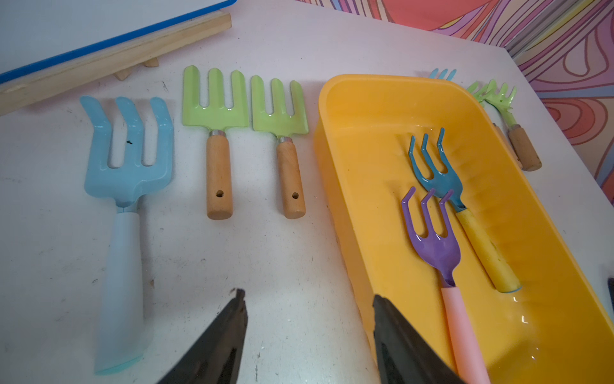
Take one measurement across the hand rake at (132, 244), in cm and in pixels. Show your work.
Real span ≈ 19.8 cm
Edge pixels: (125, 98), (139, 357)
Apparent span = sqrt((139 - 125)^2 + (357 - 98)^2) = 259 px
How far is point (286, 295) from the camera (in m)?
0.200
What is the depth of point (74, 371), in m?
0.146
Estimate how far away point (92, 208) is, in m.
0.182
